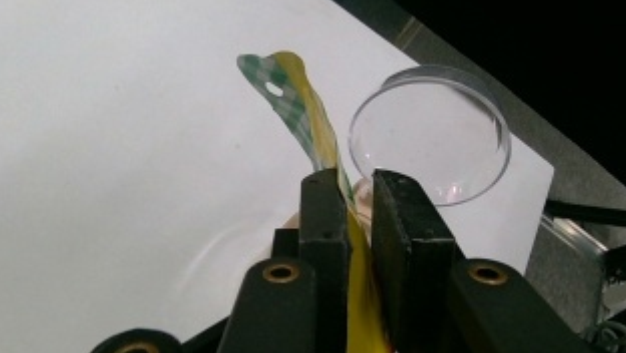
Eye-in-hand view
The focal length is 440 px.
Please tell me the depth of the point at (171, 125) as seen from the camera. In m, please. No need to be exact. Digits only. 0.34
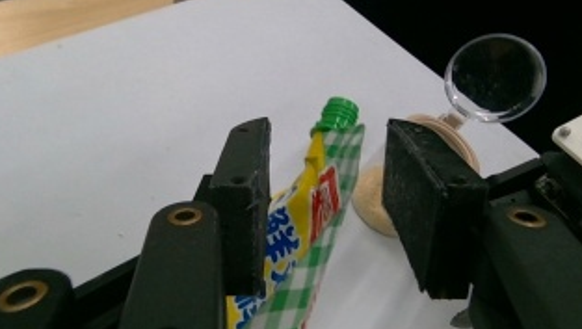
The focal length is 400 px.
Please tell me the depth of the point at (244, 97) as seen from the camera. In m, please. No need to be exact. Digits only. 0.43
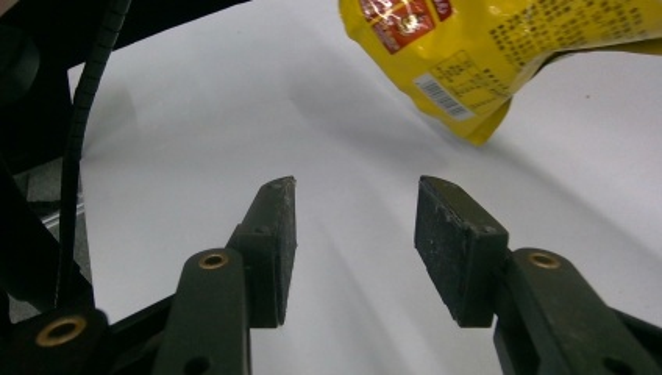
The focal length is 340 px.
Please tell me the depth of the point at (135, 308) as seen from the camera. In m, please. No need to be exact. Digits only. 0.18
